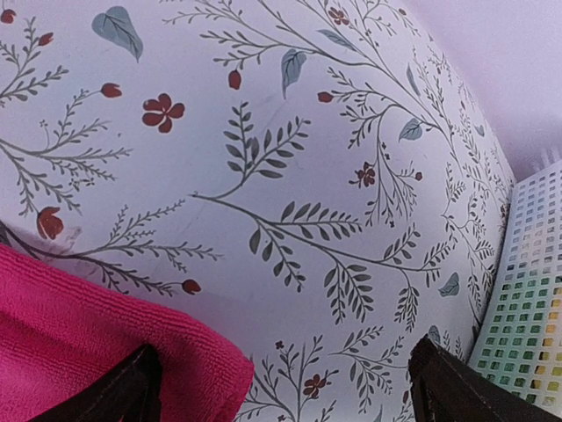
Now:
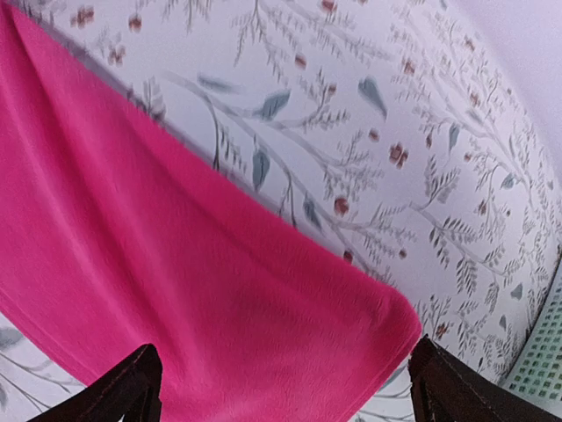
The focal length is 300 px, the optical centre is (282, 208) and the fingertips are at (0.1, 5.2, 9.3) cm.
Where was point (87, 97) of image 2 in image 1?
out of view
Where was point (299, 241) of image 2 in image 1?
out of view
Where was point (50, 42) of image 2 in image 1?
out of view
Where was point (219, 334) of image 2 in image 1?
out of view
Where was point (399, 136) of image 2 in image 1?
[166, 81]
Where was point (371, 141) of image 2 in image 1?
[104, 100]
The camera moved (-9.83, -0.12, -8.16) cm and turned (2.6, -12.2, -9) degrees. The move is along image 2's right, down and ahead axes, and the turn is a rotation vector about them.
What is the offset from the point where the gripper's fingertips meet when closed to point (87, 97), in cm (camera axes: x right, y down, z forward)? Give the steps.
Match in image 1: out of view, so can't triangulate
Depth ≈ 12.9 cm
Right of the camera ≈ -10.4 cm
Down from the camera ≈ -6.0 cm
Offset = (right, down, depth) - fingertips = (-10.4, -6.0, 12.9) - (0.1, 5.2, 9.3) = (-10.5, -11.2, 3.6) cm
Is that point where the fingertips would close? no
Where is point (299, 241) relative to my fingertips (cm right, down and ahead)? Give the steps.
Match in image 1: out of view, so can't triangulate
Depth ≈ 16.0 cm
Right of the camera = (x - centre x) * depth / focal length = (299 - 282) * 16.0 / 300 = 0.9 cm
Down from the camera = (y - centre y) * depth / focal length = (241 - 208) * 16.0 / 300 = 1.8 cm
Offset = (right, down, depth) - fingertips = (0.9, 1.8, 16.0) - (0.1, 5.2, 9.3) = (0.8, -3.4, 6.7) cm
Is that point where the fingertips would close? no
